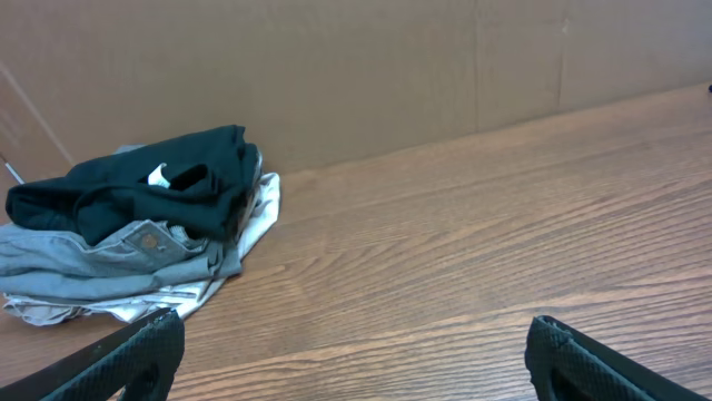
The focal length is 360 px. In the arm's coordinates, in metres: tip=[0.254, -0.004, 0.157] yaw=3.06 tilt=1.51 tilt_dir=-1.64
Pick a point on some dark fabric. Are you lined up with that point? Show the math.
Dark fabric: pixel (87, 202)
Spot straight below the gripper: below the picture
Offset right in the picture ≈ -0.313 m
Offset up in the picture ≈ 0.272 m
Picture right, in the arm's axes = (cos(yaw), sin(yaw)) = (cos(3.06), sin(3.06)) = (-0.997, 0.082)
Picture up, in the arm's axes = (-sin(yaw), cos(yaw)) = (-0.082, -0.997)
Move = offset right × picture right + offset up × picture up = -0.313 × (-0.997, 0.082) + 0.272 × (-0.082, -0.997) = (0.290, -0.297) m
Goal = tip + move = (0.254, -0.004) + (0.290, -0.297) = (0.544, -0.301) m
Distance to move = √(0.290² + (-0.297)²) = 0.415 m
Lined up (within 0.02 m)? 0.415 ≥ 0.02, so no
